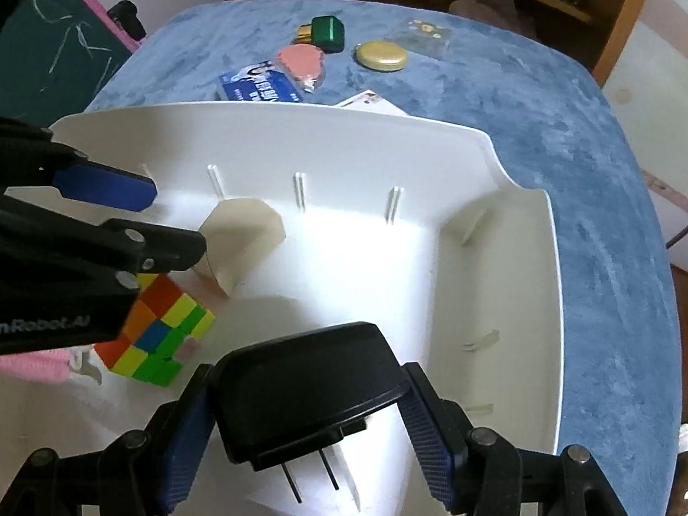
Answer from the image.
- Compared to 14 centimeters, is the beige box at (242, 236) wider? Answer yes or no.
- no
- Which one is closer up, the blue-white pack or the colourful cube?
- the colourful cube
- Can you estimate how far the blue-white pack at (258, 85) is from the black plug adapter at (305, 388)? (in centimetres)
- 24.5 centimeters
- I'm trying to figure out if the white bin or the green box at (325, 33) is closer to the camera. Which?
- the white bin
